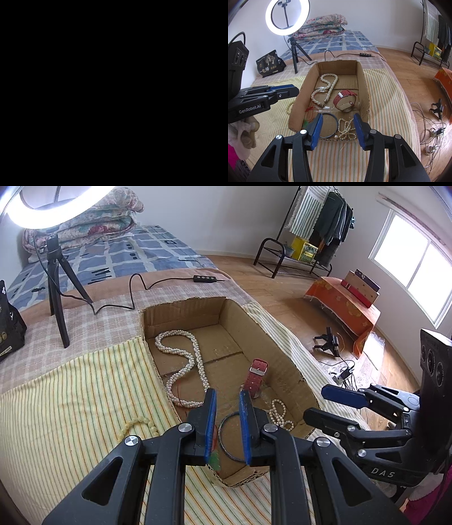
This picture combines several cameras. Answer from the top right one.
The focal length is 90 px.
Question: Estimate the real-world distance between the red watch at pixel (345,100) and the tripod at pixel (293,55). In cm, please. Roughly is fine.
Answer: about 35cm

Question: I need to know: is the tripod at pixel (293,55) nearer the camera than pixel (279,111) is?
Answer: no

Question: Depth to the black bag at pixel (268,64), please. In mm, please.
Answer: about 408mm

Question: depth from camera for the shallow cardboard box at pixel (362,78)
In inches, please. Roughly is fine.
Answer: about 9in

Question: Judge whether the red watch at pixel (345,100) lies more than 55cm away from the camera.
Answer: no

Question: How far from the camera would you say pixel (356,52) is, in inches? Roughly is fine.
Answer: about 19in

